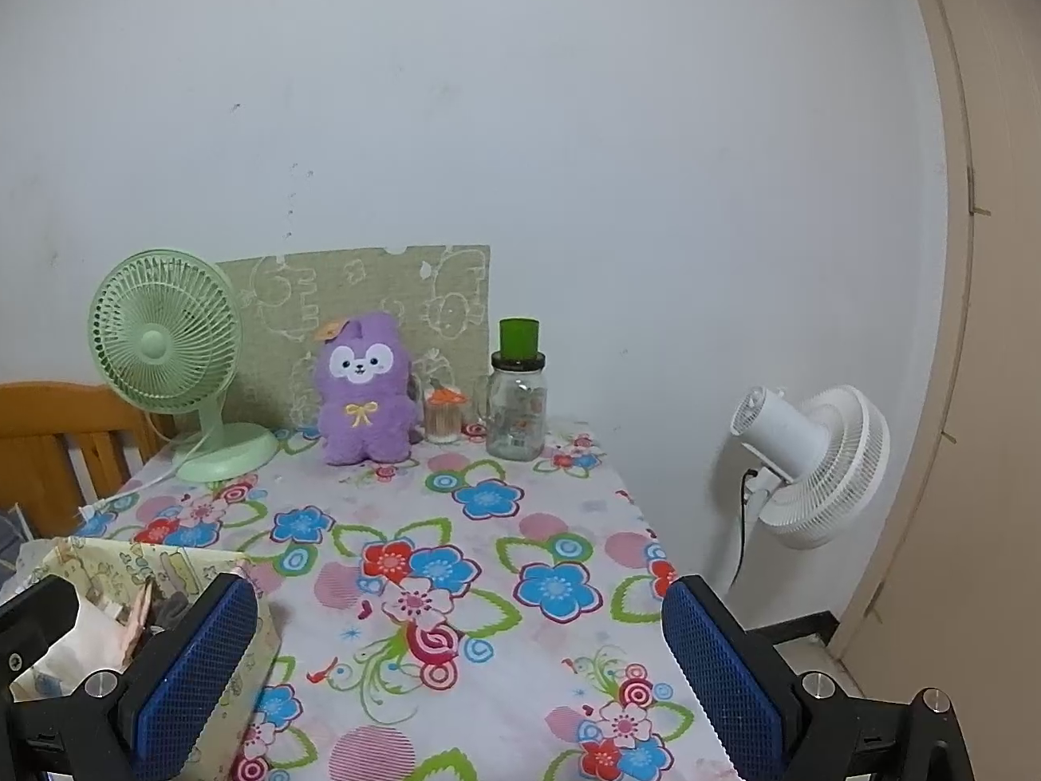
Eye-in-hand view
Prompt: Which way should the camera pan to bring the purple plush toy at x=362, y=369 to the centre of the view, right or left?
Response: left

Prompt: If a laser dot intended for the green desk fan at x=163, y=315 fell on the purple plush toy at x=362, y=369, would the dot be off to the right or left of where it should be?
Response: right

Prompt: A puck slides from the green desk fan at x=163, y=315 horizontally toward the left border of the image. Will it go over the image's central vertical line?
Response: no

